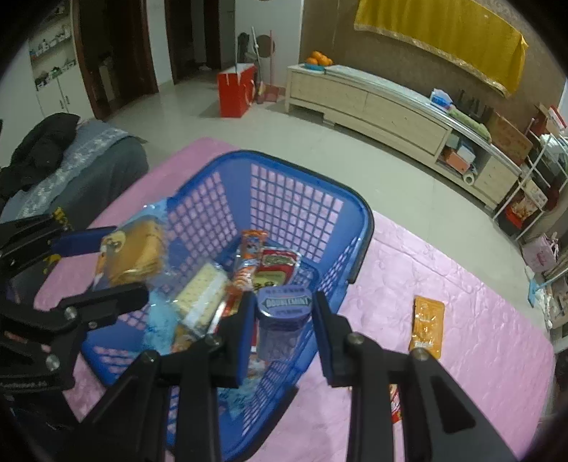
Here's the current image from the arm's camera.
By my estimate, the blue plastic basket near <315, 183> is 211 millimeters from the camera.
Comparing the pink cloth near <463, 302> with the cracker pack near <203, 293>, the nearer to the camera is the cracker pack.
The extra depth of the orange sachet near <427, 327> over the purple Doublemint gum bottle near <284, 305> is 132 millimeters.
The depth of the cake packet near <129, 253> is 97 millimeters.
The camera sees the spot at pixel <266, 318> at a depth of 99 millimeters.
The scene depth at the spot at pixel <335, 70> is 1095 millimeters.
In the comparison between the spot at pixel <132, 107> and the spot at pixel <302, 86>, the closer to the camera is the spot at pixel <302, 86>.
